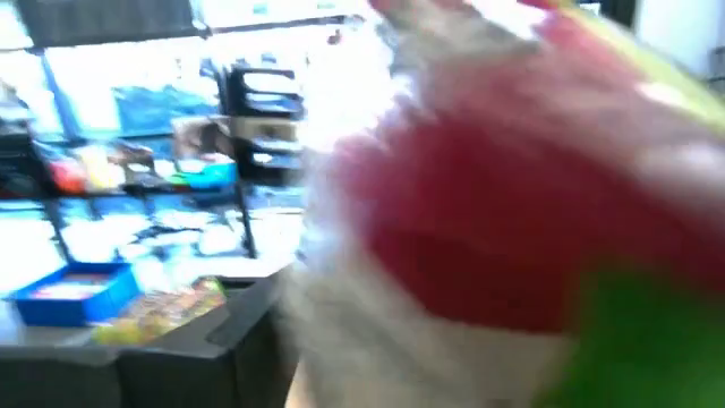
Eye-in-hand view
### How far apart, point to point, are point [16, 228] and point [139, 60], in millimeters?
1996 millimeters

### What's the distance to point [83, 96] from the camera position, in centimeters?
334.2 centimeters

